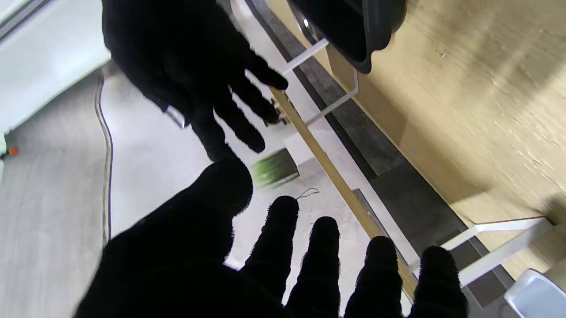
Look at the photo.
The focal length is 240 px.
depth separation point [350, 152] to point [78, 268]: 0.10 m.
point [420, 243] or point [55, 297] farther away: Point [55, 297].
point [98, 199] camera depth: 0.80 m.
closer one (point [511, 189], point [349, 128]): Point [511, 189].
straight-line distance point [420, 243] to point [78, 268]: 0.91 m.
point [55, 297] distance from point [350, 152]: 0.92 m.
